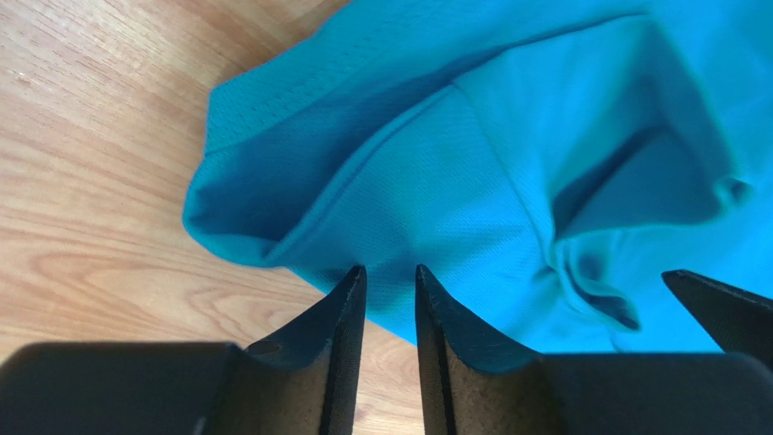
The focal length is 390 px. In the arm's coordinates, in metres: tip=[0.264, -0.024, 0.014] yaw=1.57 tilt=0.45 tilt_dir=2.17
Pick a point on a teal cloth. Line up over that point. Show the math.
Teal cloth: pixel (516, 142)
Spot straight below the gripper: (388, 267)
Error right in the picture ≈ 0.049 m
Error up in the picture ≈ 0.044 m
Picture right, in the arm's axes = (cos(yaw), sin(yaw)) = (cos(1.57), sin(1.57)) = (0.001, 1.000)
Picture up, in the arm's axes = (-sin(yaw), cos(yaw)) = (-1.000, 0.001)
Move = error right * picture right + error up * picture up = 0.049 * (0.001, 1.000) + 0.044 * (-1.000, 0.001) = (-0.044, 0.049) m
Target = tip + move = (0.264, -0.024) + (-0.044, 0.049) = (0.220, 0.025) m
Distance to move = sqrt((-0.044)^2 + 0.049^2) = 0.066 m
Already lined up (within 0.02 m)? 0.066 >= 0.02, so no
